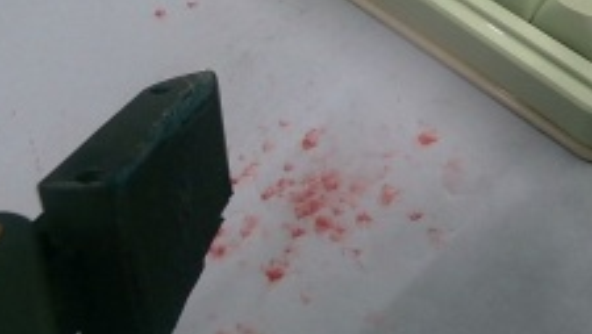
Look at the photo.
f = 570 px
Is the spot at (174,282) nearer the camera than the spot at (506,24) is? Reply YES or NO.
YES

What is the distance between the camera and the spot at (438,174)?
137 mm

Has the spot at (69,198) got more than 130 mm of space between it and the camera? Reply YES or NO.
NO

